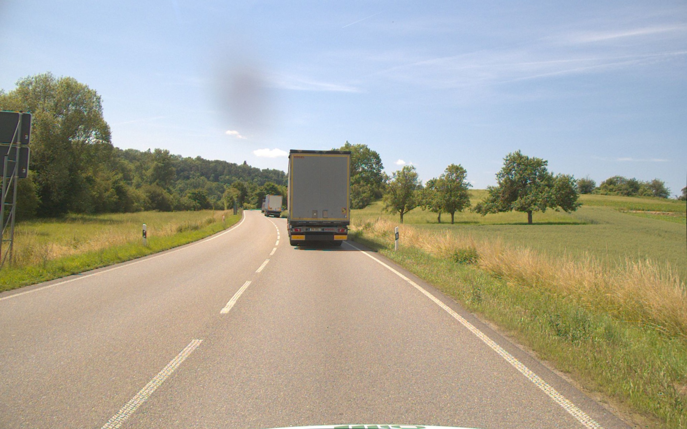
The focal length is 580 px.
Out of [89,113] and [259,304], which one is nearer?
[259,304]

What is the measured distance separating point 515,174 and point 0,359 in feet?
192

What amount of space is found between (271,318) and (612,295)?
5.26 m

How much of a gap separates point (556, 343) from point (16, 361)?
5.96m

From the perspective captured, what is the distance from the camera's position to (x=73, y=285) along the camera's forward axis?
11.9 metres

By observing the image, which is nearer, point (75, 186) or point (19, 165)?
point (19, 165)

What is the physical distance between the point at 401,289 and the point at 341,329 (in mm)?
4104

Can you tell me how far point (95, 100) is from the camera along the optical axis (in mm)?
64973

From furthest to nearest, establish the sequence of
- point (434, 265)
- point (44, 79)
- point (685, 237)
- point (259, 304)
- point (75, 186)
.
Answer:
1. point (75, 186)
2. point (44, 79)
3. point (685, 237)
4. point (434, 265)
5. point (259, 304)

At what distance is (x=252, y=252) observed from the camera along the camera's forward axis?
72.0ft

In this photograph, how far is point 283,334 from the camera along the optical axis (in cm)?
722

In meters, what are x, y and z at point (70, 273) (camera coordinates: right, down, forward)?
(-6.53, 1.39, 13.55)

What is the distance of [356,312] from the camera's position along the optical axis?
8912mm

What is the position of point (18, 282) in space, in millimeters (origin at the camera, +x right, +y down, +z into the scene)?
(-6735, 1384, 11777)

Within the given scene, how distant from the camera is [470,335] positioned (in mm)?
7294

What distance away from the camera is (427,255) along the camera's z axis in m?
18.5

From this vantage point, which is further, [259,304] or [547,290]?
[547,290]

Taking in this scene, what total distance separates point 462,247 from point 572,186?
43568 mm

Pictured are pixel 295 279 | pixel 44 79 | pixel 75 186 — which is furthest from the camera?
pixel 75 186

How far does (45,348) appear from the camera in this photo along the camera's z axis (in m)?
6.41

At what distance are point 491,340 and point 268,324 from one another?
300 centimetres

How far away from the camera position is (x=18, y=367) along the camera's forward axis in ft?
18.5

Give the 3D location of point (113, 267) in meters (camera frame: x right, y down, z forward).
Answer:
(-6.36, 1.46, 15.63)
